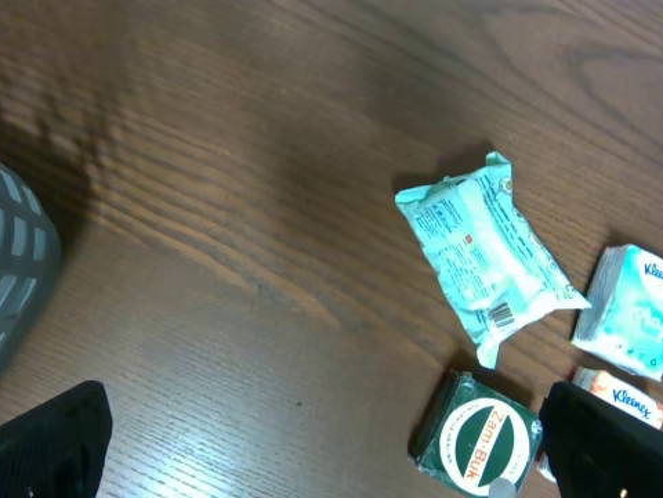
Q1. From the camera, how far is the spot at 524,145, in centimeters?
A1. 32.9 centimeters.

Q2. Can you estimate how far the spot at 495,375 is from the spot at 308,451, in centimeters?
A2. 13.3 centimeters.

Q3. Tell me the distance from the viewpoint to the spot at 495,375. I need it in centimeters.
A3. 30.1 centimeters.

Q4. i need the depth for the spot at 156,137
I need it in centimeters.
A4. 30.1 centimeters.

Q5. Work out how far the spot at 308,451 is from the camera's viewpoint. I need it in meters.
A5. 0.282 meters.

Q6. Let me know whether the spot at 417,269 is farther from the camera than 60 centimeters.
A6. No.

